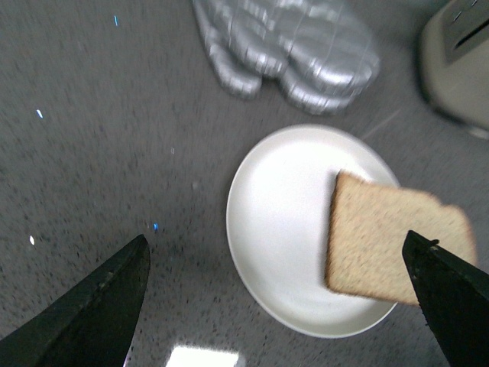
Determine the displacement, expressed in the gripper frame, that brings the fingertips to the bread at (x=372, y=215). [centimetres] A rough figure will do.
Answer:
right: 11, down: 10, forward: 16
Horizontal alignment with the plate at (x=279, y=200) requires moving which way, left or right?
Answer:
right
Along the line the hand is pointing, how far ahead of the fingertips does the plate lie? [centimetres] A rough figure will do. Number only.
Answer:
16
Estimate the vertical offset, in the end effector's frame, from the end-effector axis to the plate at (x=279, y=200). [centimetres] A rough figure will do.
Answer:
down: 9
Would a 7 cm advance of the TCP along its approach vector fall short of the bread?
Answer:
Yes
